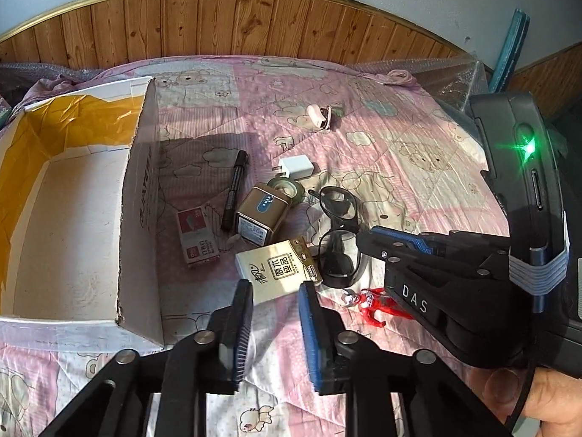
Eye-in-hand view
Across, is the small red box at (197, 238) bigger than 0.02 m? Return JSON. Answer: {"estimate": true}
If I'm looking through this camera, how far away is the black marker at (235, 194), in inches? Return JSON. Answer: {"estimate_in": 13.0}
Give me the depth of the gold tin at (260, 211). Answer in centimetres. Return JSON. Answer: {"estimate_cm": 27.8}
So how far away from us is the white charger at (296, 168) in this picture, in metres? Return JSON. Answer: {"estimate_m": 0.366}
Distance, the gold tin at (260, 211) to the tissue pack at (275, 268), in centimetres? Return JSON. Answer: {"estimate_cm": 6.4}
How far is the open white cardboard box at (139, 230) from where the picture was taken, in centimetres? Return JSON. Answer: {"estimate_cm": 20.4}
